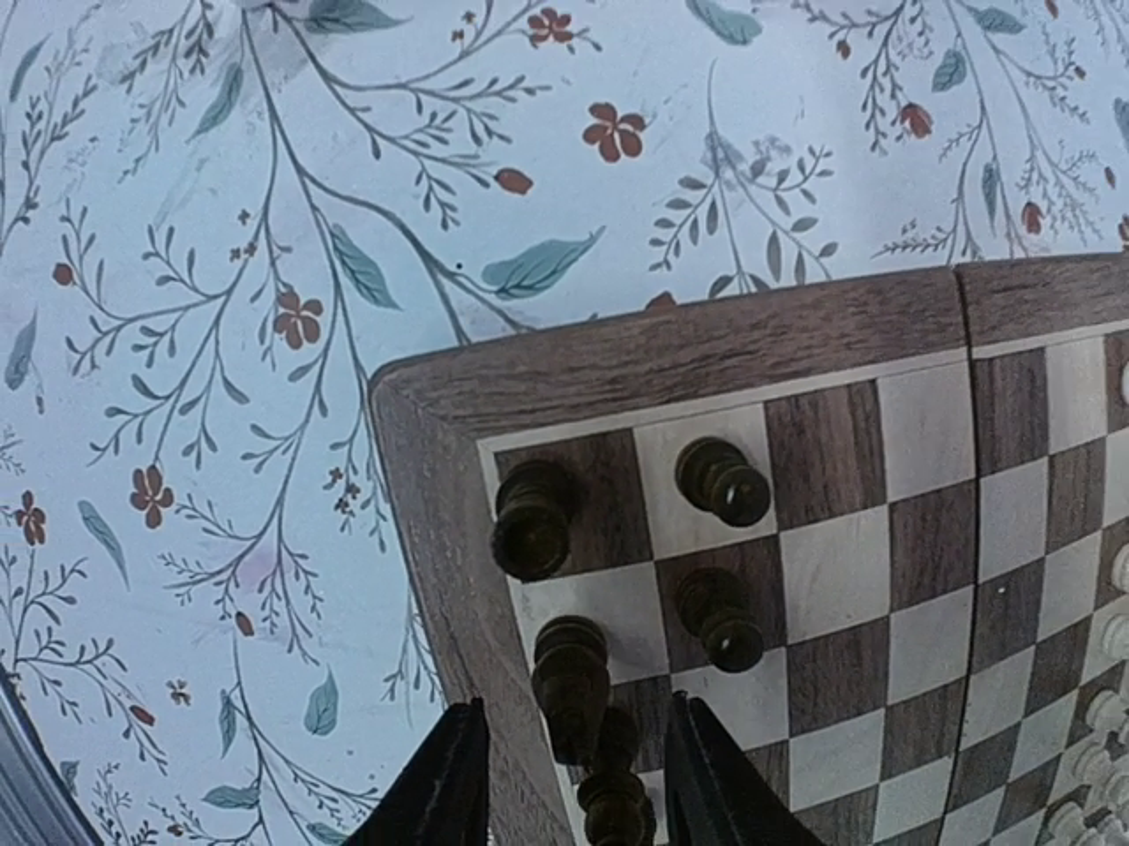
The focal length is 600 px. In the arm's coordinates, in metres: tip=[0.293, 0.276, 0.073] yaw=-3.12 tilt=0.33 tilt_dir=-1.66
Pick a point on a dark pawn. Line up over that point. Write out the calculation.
Dark pawn: at (614, 802)
Where the gripper would land: (572, 692)
Offset right in the image ~ 0.008 m
Offset up in the image ~ -0.029 m
Image right, in the arm's axes = (cos(yaw), sin(yaw)) = (cos(-3.12), sin(-3.12)) = (-1.000, -0.022)
Image up, in the arm's axes = (-sin(yaw), cos(yaw)) = (0.022, -1.000)
Move = offset right * image right + offset up * image up = 0.008 * (-1.000, -0.022) + (-0.029) * (0.022, -1.000) = (-0.009, 0.029) m
Target = tip + move = (0.293, 0.276) + (-0.009, 0.029) = (0.284, 0.305) m
Length of the move = sqrt((-0.009)**2 + 0.029**2) = 0.030 m
Lined up already (within 0.02 m)? 0.030 >= 0.02, so no
